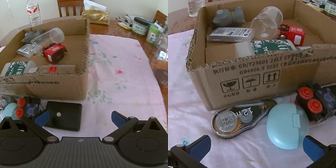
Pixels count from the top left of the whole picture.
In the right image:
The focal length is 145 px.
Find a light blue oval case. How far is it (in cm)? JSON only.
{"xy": [285, 125], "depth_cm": 15.7}
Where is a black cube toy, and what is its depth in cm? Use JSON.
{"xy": [318, 102], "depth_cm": 16.7}
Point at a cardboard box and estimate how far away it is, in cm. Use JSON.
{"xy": [258, 75], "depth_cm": 15.5}
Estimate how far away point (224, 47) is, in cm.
24.0
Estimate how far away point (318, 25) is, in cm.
26.5
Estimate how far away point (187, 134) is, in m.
0.17
